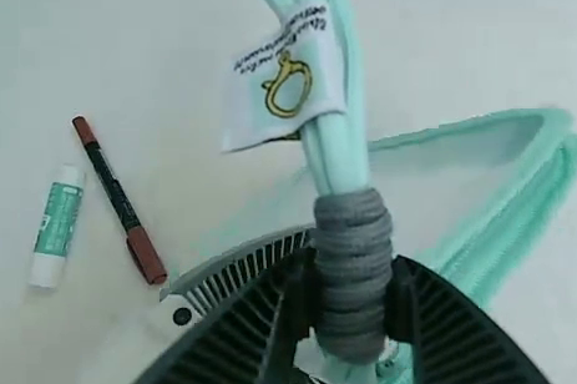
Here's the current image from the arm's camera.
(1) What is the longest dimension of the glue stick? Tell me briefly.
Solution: 8.1 centimetres or so.
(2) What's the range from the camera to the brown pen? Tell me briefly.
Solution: 36.2 centimetres from the camera.
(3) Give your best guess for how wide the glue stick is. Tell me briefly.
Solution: 2.2 centimetres, roughly.
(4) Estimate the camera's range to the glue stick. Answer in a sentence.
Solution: The depth is 35.4 centimetres.
